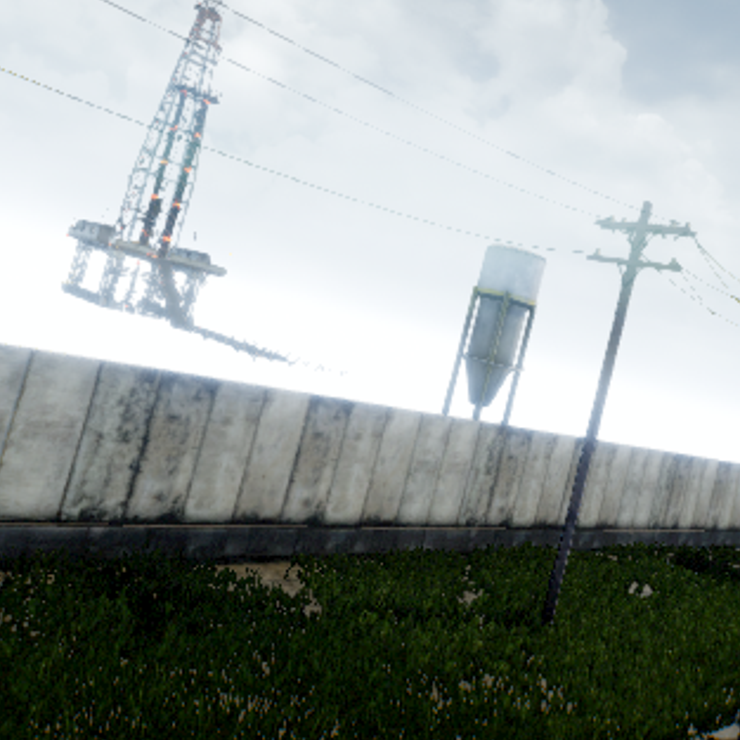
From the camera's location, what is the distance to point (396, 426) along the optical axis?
63.0ft

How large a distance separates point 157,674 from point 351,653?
11.6 feet

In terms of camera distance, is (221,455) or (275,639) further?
(221,455)

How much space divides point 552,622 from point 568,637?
28.5 inches

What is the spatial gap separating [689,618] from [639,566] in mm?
4849

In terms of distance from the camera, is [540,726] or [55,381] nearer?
[540,726]

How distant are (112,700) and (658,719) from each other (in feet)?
30.9

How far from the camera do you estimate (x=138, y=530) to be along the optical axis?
49.8 ft

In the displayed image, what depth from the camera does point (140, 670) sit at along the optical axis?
38.6 ft

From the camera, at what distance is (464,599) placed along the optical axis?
18597 millimetres

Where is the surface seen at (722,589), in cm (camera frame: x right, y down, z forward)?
(1099, 671, 2436)

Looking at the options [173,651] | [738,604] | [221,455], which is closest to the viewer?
[173,651]

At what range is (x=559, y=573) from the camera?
56.6ft

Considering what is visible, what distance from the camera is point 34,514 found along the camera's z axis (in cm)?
1384

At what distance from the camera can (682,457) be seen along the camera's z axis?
29781mm

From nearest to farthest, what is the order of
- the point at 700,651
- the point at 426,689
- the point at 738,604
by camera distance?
the point at 426,689
the point at 700,651
the point at 738,604

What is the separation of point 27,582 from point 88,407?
3.01 m

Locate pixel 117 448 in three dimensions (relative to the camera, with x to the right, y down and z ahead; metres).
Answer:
(-4.69, 1.39, 14.53)

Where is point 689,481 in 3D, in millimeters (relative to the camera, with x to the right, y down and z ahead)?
(12716, 4294, 30566)

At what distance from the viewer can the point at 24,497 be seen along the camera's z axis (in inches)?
538

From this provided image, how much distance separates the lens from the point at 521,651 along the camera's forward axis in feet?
50.7

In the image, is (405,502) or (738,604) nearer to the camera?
(405,502)

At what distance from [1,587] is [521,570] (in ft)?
43.8
